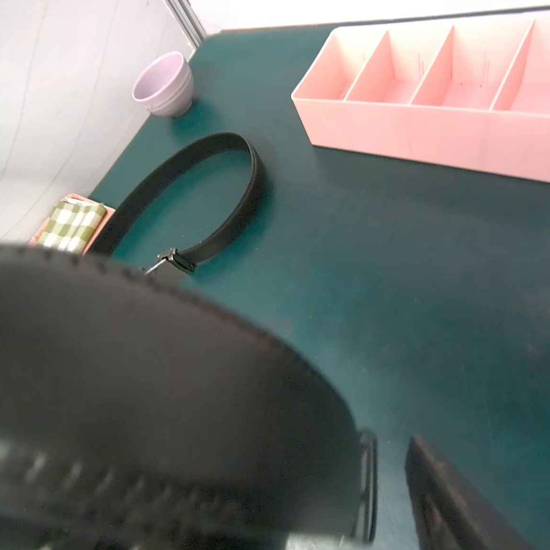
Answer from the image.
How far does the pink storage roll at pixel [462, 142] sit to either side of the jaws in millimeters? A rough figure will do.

Around 176 mm right.

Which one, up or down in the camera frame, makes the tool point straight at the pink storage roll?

I'd say up.

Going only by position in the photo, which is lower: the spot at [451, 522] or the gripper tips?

The spot at [451, 522] is lower in the photo.

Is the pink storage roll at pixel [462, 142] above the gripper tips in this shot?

Yes.

